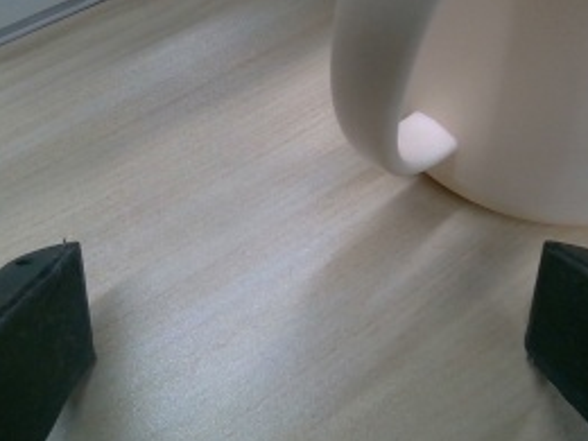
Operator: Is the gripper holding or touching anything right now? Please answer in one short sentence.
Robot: The gripper's fingers are open and not holding anything.
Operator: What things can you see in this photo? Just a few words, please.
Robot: White mug, small white object, wood-grain surface, dark gripper fingers
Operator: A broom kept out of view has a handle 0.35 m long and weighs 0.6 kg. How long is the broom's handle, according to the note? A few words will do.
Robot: 0.35 m long
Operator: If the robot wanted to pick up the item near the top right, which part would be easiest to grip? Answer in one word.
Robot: Handle
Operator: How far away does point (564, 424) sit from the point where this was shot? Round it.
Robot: 9 cm
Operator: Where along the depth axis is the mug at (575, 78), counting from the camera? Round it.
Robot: 8 cm
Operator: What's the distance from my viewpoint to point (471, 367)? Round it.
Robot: 10 cm
